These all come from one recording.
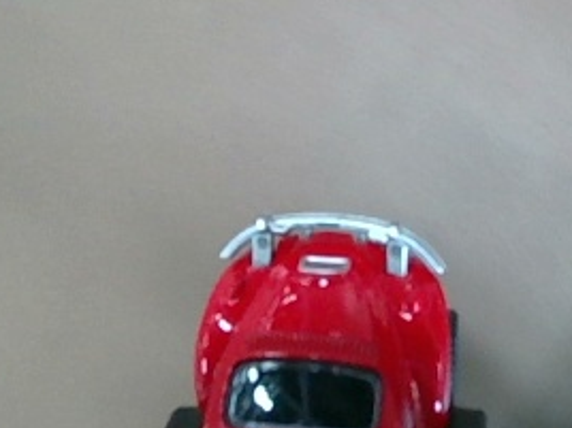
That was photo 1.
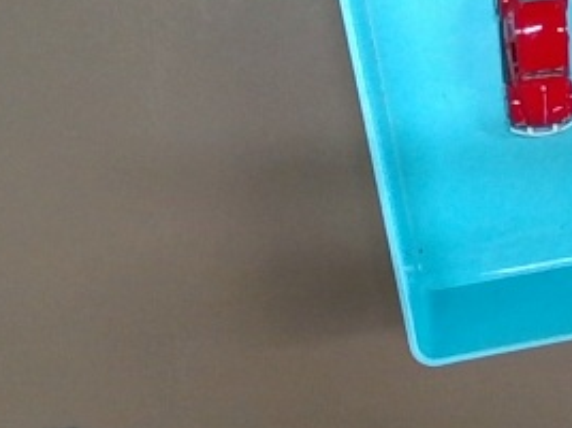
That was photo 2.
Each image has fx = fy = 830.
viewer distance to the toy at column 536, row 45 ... 20 inches
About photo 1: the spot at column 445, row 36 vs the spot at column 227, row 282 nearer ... the spot at column 227, row 282
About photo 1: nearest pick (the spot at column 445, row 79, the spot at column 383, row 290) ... the spot at column 383, row 290
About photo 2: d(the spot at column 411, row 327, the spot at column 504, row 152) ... 6 inches
